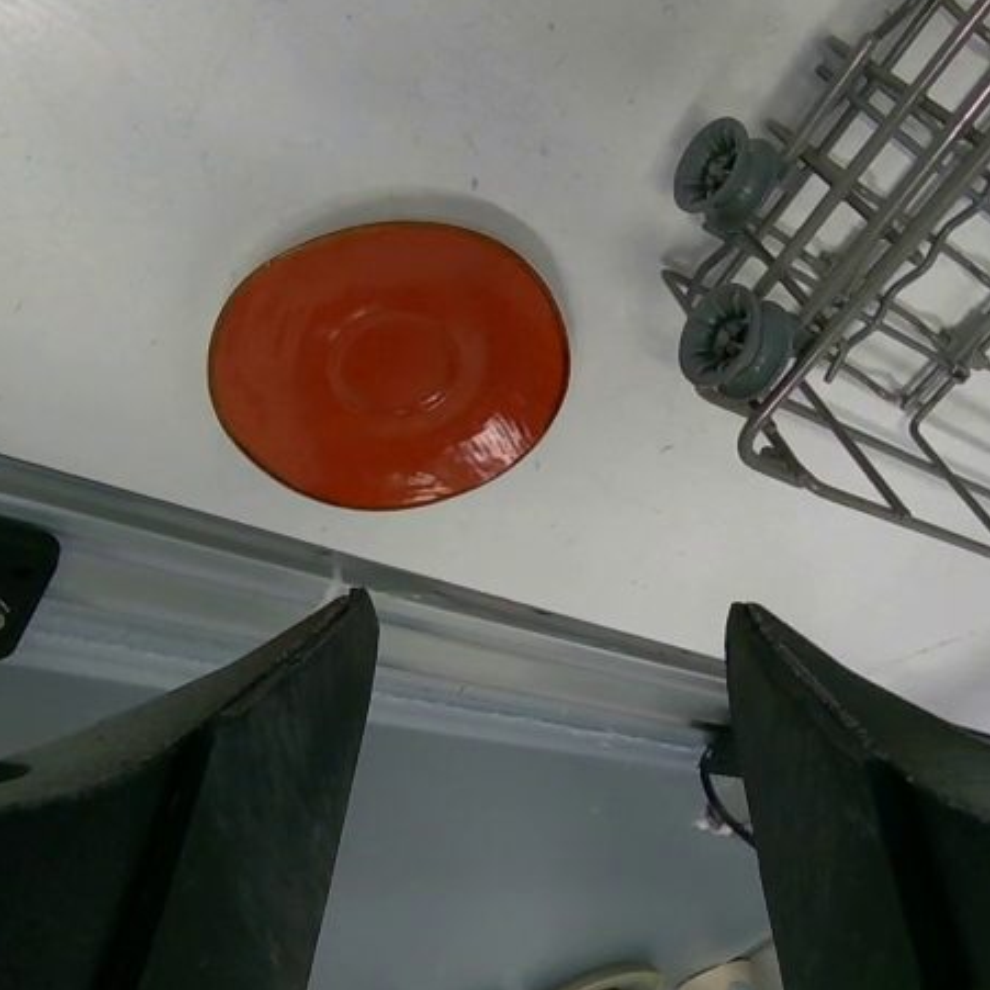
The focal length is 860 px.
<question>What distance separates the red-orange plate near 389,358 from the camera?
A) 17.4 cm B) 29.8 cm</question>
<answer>B</answer>
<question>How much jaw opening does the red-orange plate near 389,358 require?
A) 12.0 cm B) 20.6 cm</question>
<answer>A</answer>
